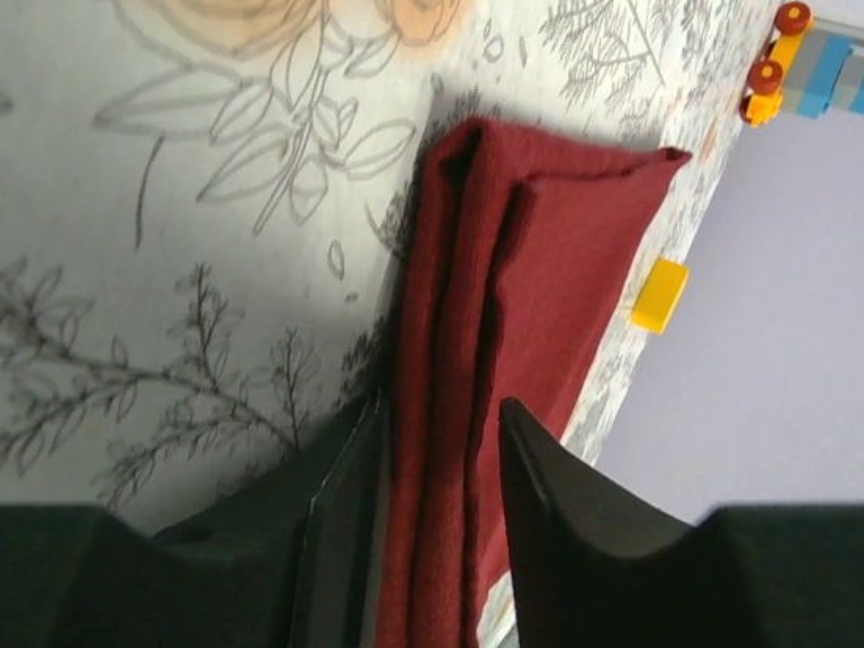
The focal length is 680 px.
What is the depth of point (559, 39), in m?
0.165
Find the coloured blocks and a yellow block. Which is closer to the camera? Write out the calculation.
Coloured blocks: at (822, 69), depth ≈ 58.0 cm
Yellow block: at (661, 295), depth ≈ 50.9 cm
Comparison: 50.9 < 58.0
Closer to the camera: yellow block
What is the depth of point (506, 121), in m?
0.156
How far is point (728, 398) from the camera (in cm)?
77.6
